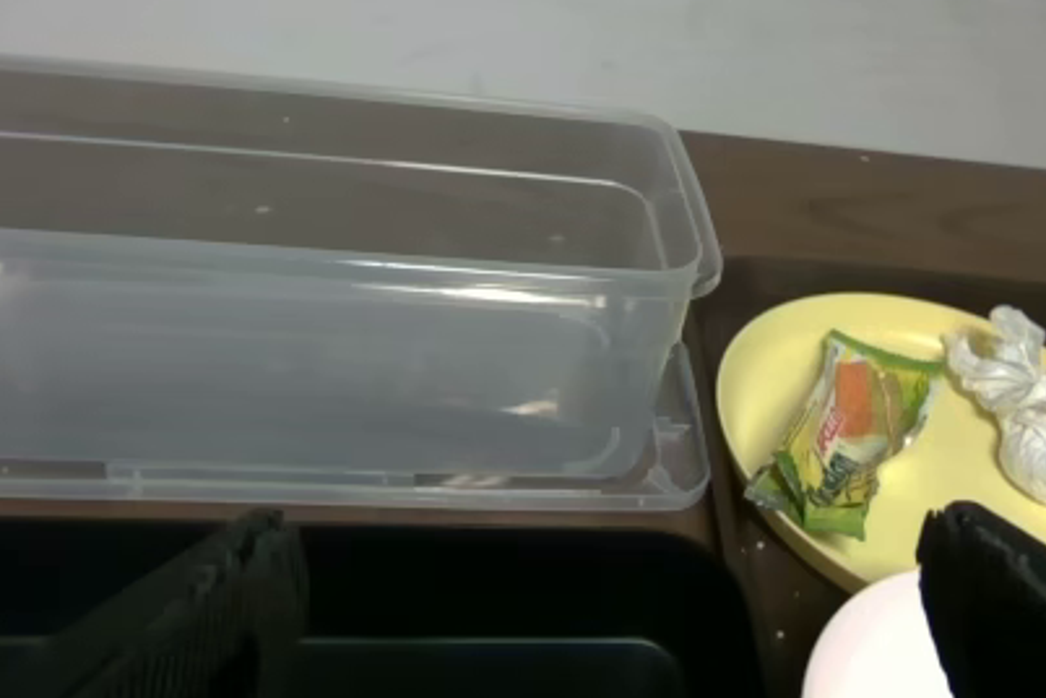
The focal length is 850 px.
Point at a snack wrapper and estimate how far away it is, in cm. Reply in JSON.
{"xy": [857, 423], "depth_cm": 35.1}
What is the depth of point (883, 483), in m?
0.331
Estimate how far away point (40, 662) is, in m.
0.060
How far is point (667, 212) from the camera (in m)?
0.326
